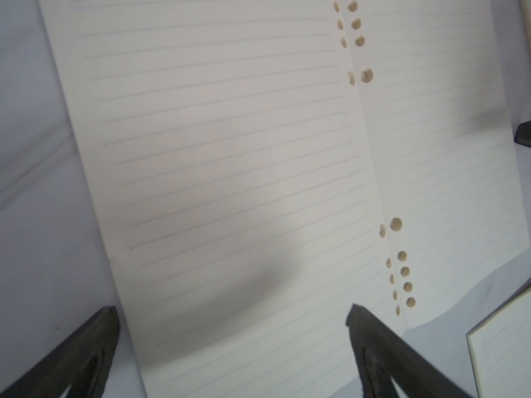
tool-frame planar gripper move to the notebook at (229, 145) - Left by 0.1 in; up by 2.1 in.
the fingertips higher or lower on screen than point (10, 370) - Higher.
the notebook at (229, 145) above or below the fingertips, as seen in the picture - Above.
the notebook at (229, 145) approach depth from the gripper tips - 1.8 in.
